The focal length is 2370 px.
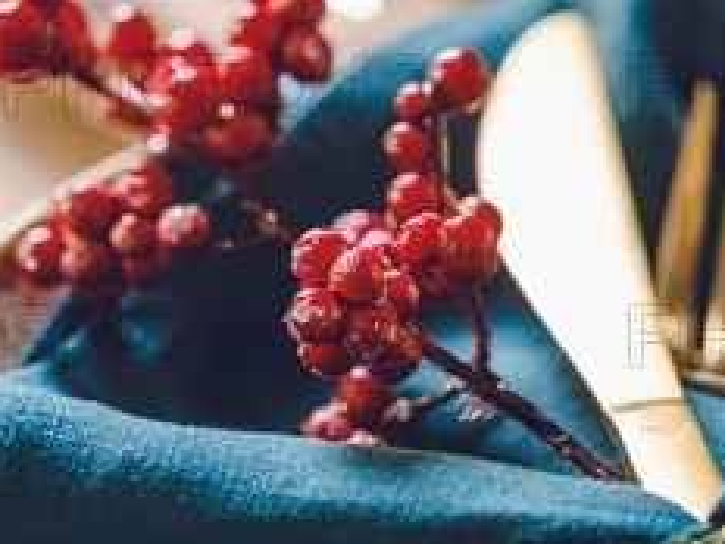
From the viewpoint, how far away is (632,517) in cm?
37

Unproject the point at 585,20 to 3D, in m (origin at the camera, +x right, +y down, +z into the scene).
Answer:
(0.05, -0.05, 0.51)

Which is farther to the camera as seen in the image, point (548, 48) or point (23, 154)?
point (23, 154)

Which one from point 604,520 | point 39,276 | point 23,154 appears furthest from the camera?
point 23,154

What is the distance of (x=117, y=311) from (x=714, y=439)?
11 centimetres

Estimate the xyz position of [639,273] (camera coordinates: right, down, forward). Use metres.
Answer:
(0.05, 0.00, 0.44)

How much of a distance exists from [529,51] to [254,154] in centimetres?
7

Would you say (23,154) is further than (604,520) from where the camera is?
Yes

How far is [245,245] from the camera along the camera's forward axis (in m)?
0.44

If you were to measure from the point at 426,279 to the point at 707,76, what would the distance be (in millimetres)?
144

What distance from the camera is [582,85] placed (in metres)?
0.48

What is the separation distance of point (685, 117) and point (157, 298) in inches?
5.3

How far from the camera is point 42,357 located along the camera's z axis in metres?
0.43

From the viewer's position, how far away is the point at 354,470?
382 millimetres

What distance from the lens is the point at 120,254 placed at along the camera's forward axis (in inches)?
17.3

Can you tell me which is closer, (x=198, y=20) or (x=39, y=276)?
(x=39, y=276)

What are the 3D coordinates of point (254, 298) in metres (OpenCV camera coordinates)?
(-0.02, 0.01, 0.45)

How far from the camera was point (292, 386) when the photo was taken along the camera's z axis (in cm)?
44

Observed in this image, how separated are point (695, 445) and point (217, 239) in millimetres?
107

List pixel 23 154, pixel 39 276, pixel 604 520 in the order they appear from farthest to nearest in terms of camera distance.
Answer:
pixel 23 154 > pixel 39 276 > pixel 604 520

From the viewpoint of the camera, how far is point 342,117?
1.55 feet

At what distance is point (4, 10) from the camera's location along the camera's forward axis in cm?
44

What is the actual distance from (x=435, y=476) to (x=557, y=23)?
0.47 ft
